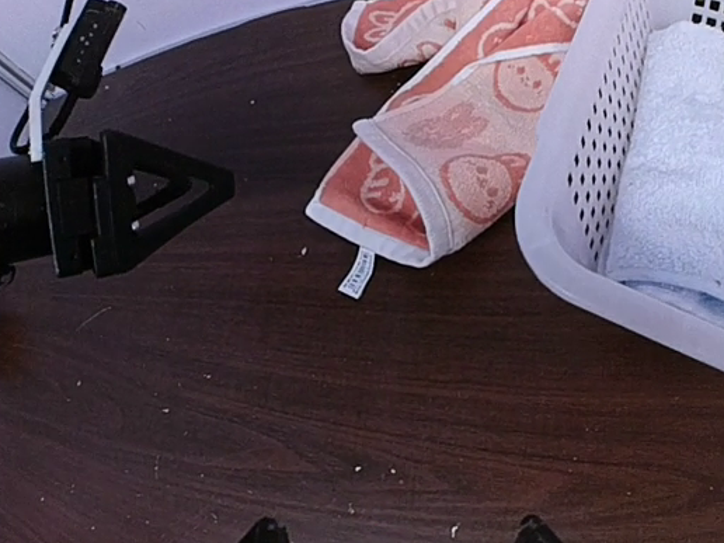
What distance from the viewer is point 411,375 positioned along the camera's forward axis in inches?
10.70

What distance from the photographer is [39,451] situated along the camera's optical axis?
1.215ft

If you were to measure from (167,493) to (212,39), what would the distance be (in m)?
0.474

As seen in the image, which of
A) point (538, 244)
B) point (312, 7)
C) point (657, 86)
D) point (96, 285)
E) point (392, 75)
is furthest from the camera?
point (312, 7)

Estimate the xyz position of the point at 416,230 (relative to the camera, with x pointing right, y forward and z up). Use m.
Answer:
(0.033, 0.293, 0.025)

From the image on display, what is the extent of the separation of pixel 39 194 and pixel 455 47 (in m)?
0.285

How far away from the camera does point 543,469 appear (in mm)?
225

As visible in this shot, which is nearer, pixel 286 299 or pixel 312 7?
pixel 286 299

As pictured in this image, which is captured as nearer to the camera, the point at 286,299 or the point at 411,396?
the point at 411,396

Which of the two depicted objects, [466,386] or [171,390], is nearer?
[466,386]

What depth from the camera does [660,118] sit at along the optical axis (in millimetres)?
208

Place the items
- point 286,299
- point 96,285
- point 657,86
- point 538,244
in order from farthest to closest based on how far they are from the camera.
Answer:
point 96,285 → point 286,299 → point 657,86 → point 538,244

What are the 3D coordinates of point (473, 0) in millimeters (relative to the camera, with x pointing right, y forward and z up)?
(80, 309, 203)

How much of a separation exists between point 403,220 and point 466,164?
0.181 feet

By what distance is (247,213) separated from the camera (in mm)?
365

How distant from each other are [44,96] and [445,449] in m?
0.285

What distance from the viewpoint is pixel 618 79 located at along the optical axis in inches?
8.04

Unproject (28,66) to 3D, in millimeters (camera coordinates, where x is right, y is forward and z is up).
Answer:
(-562, 615, 345)

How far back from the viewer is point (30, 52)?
581mm

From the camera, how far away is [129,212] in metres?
0.204

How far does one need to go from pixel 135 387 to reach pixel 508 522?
29.3 cm

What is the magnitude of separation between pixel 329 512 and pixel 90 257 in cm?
19.3

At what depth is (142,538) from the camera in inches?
11.66
